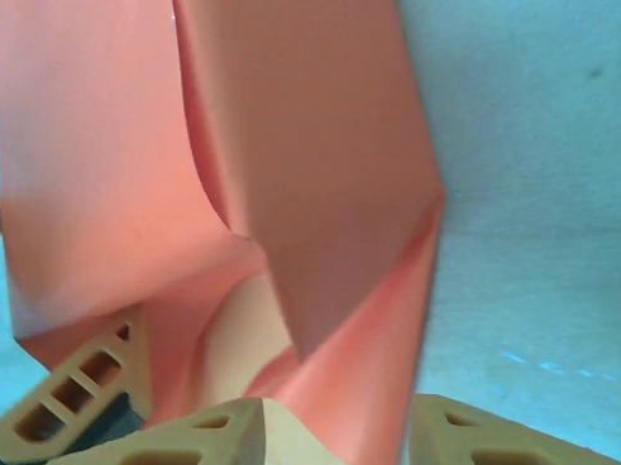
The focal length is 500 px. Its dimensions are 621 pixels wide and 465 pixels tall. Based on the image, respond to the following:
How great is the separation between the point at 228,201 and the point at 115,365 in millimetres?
107

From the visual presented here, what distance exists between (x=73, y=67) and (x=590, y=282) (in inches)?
5.37

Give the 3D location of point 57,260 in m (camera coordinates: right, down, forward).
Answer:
(-0.074, 0.008, 0.150)

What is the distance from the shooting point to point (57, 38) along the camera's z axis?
0.458 feet

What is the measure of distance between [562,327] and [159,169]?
95 mm

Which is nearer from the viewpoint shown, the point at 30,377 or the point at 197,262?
the point at 197,262

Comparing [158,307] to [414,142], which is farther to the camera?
[158,307]

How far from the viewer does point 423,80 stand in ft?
0.452

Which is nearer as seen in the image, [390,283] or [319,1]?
[319,1]

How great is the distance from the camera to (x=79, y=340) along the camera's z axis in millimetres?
175

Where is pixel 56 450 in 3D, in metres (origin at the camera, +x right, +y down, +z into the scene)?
(-0.071, 0.061, 0.140)

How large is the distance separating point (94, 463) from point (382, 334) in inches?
3.53

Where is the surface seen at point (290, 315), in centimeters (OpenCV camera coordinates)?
(-0.4, 1.6, 9.7)

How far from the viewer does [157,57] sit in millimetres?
98

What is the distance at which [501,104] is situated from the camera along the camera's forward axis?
12.1 centimetres

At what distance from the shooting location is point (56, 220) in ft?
0.481

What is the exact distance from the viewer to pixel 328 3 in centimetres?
11.4

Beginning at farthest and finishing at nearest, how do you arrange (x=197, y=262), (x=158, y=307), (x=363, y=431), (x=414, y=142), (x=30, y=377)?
(x=30, y=377) → (x=158, y=307) → (x=363, y=431) → (x=414, y=142) → (x=197, y=262)

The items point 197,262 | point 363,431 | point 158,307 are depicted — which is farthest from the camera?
point 158,307

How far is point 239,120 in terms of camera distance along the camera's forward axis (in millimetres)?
91

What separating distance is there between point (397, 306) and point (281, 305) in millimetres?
55

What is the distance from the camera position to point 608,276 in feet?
0.340

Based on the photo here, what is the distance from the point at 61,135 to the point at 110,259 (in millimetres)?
41
